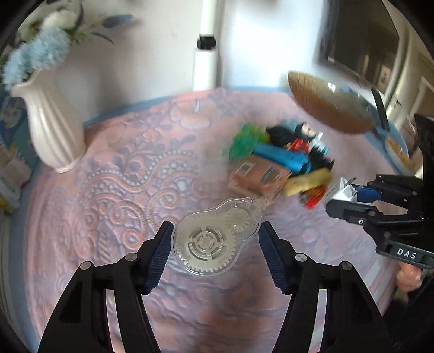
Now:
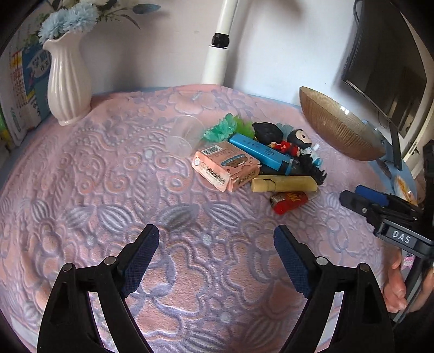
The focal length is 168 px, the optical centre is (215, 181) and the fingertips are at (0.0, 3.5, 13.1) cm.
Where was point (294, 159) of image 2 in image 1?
[308, 155]
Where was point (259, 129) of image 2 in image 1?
[274, 134]
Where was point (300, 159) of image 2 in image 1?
[311, 153]
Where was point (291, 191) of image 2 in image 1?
[314, 187]
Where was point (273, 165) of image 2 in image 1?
[296, 168]
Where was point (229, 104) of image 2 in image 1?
[232, 107]
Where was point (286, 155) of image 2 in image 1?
[302, 153]
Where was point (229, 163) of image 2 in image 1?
[267, 180]
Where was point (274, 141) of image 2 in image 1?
[289, 141]
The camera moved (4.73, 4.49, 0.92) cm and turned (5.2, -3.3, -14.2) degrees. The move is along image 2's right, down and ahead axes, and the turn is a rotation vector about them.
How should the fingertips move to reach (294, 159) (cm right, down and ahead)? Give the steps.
Same point in image 1: (308, 155)
Lens distortion: large, but it mostly cancels out here
Corrected for the turn = (308, 155) rotated by (-5.2, 3.3, 14.2) degrees = (322, 195)
Shift in y = 195 - 159 = 36 px
Pixels from centre = 195 - 181 = 14 px
Depth = (focal length * move down - pixels from centre * move ahead) / shift = (168 * 4.49 - 14 * 0.92) / 36 = (754.32 - 12.88) / 36 = 741.44 / 36 = 20.6 cm
Right of the camera ~ 10.7 cm
Down from the camera ~ -3.0 cm
Offset = (right, down, depth) - fingertips = (10.7, -3.0, 20.6) - (0.0, 3.5, 13.1) = (10.7, -6.5, 7.5) cm
Between the fingers? no
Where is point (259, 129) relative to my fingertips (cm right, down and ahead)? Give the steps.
Same point in image 1: (274, 134)
Lens distortion: small
Corrected for the turn = (274, 134) rotated by (-5.2, 3.3, 14.2) degrees = (292, 166)
Shift in y = 166 - 129 = 37 px
Pixels from centre = 166 - 181 = -15 px
Depth = (focal length * move down - pixels from centre * move ahead) / shift = (168 * 4.49 - (-15) * 0.92) / 37 = (754.32 - (-13.8)) / 37 = 768.12 / 37 = 20.8 cm
Right of the camera ~ 5.8 cm
Down from the camera ~ -6.8 cm
Offset = (right, down, depth) - fingertips = (5.8, -6.8, 20.8) - (0.0, 3.5, 13.1) = (5.8, -10.3, 7.7) cm
Between the fingers? no
